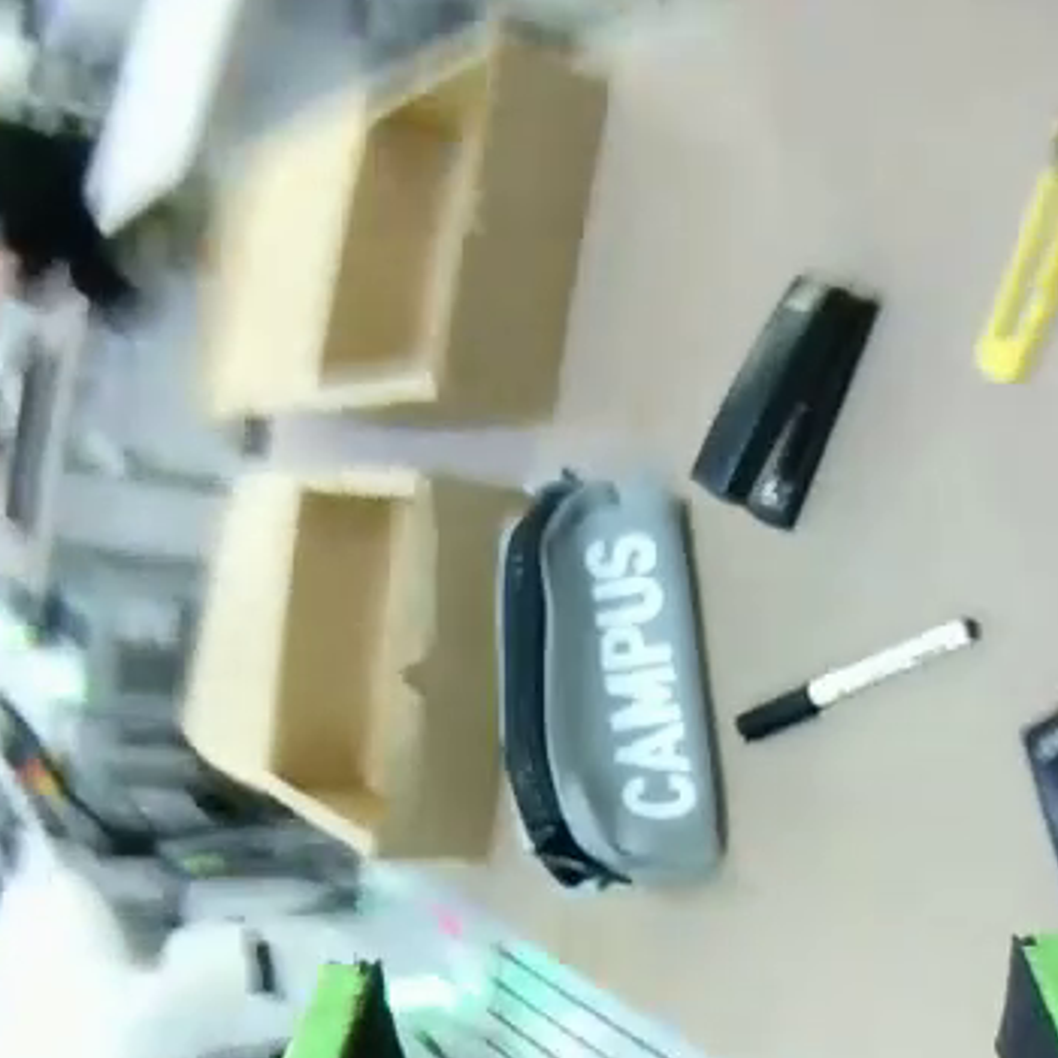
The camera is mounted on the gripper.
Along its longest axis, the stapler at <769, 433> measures 11.1 centimetres.
